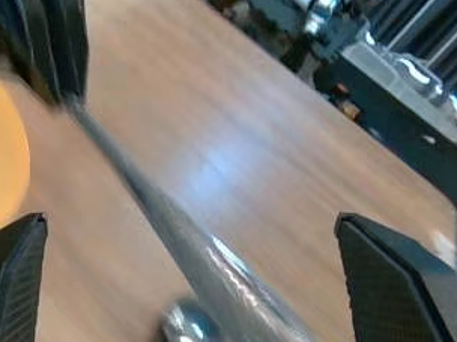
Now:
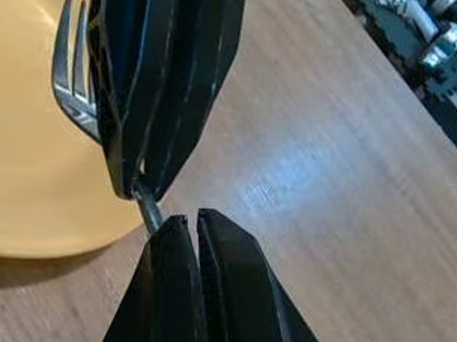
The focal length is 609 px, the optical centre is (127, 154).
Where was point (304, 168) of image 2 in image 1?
[172, 152]
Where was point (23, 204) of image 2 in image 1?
out of view
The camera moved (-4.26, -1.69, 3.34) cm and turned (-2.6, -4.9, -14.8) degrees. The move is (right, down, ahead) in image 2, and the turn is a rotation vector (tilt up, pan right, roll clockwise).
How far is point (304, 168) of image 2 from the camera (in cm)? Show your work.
In image 1: (172, 152)
Lens distortion: small
With the camera's turn undone = (172, 152) rotated by (2.6, 4.9, 14.8) degrees = (227, 143)
Parallax in x = 227 − 304 = -77 px
Pixels from centre = 227 − 127 = 100 px
Depth = (focal length × move right − pixels from centre × move ahead) ÷ parallax = (609 × (-4.26) − 100 × 3.34) ÷ (-77) = (-2594.34 − 334) ÷ (-77) = -2928.34 ÷ (-77) = 38.0 cm
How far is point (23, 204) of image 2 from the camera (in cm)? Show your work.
In image 1: out of view, so can't triangulate
Depth by eye ≈ 21.2 cm
